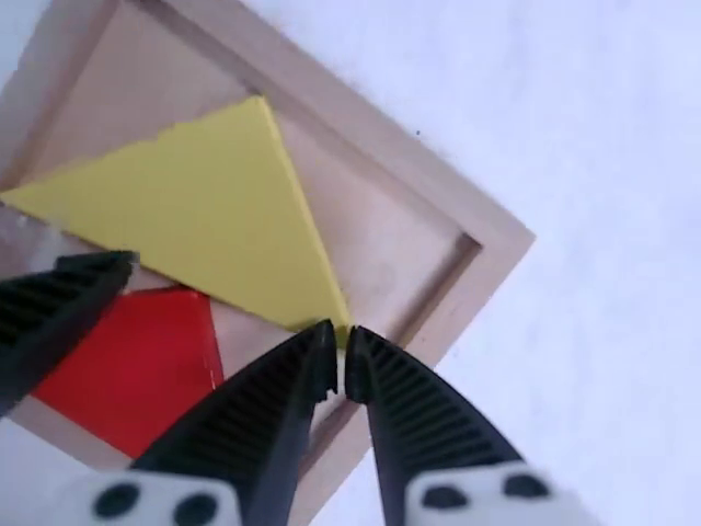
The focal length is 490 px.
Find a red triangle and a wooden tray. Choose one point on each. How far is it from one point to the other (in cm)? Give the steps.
Red triangle: at (147, 362), depth: about 13.6 cm
Wooden tray: at (422, 247), depth: about 13.4 cm
Offset across the image: about 8.2 cm
Depth offset = 13.6 - 13.4 = 0.2 cm
Total distance = sqrt(offset across the image^2 + depth offset^2) = sqrt(8.2^2 + 0.2^2) = 8.2 cm
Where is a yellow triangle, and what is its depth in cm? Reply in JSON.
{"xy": [205, 197], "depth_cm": 12.4}
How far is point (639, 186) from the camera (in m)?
0.13
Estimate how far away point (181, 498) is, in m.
0.07
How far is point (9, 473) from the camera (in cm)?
14.6
